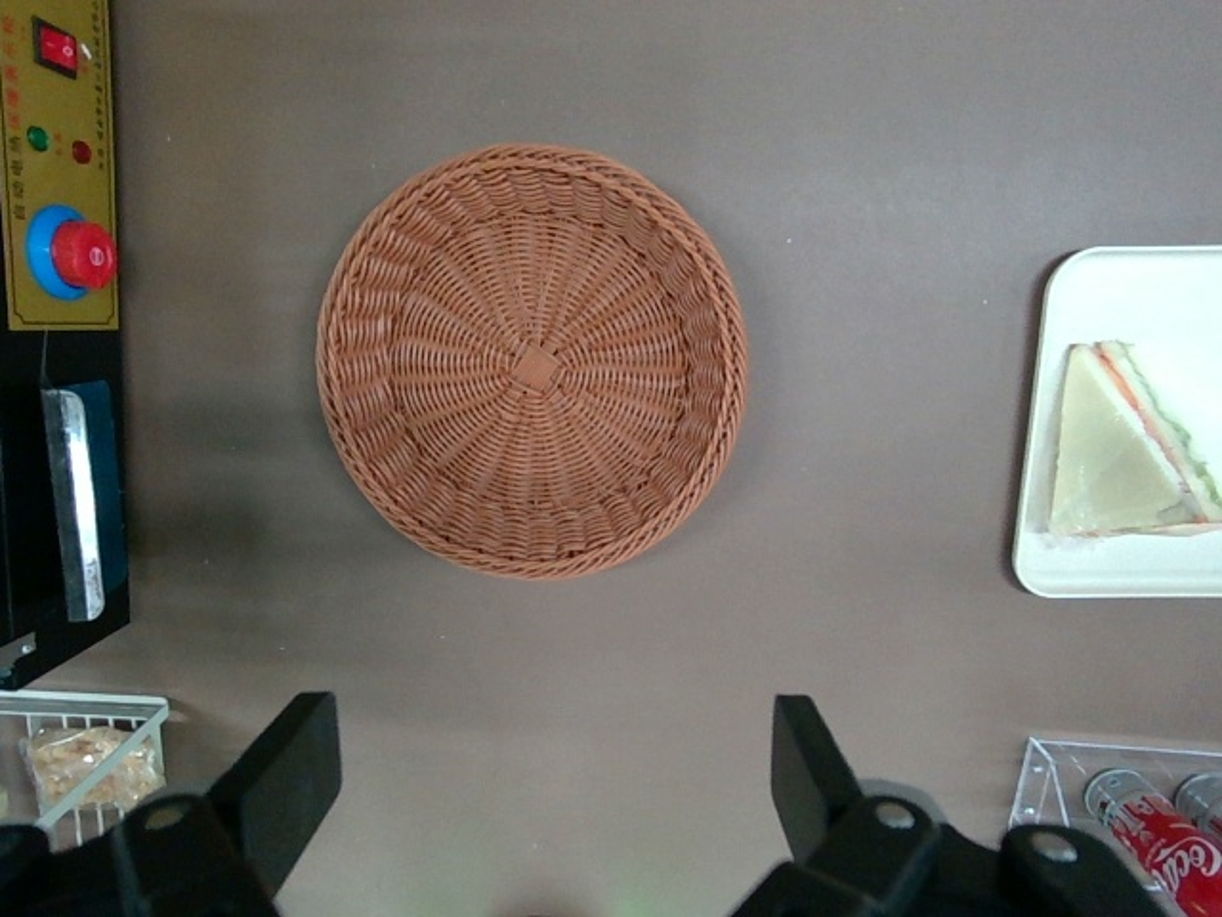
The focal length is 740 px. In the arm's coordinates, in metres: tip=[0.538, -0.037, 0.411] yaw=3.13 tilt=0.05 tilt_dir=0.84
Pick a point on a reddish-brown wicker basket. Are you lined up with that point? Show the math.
Reddish-brown wicker basket: pixel (529, 362)
Going straight down, the gripper lands at: (613, 431)
Error right in the picture ~ -0.060 m
Error up in the picture ~ 0.051 m
Picture right, in the arm's axes = (cos(yaw), sin(yaw)) = (cos(3.13), sin(3.13)) = (-1.000, 0.012)
Picture up, in the arm's axes = (-sin(yaw), cos(yaw)) = (-0.012, -1.000)
Move = error right * picture right + error up * picture up = -0.060 * (-1.000, 0.012) + 0.051 * (-0.012, -1.000) = (0.059, -0.052) m
New position = tip + move = (0.538, -0.037) + (0.059, -0.052) = (0.597, -0.089) m
Distance to move = sqrt(0.059**2 + (-0.052)**2) = 0.079 m
Lined up (within 0.02 m)? 0.079 >= 0.02, so no
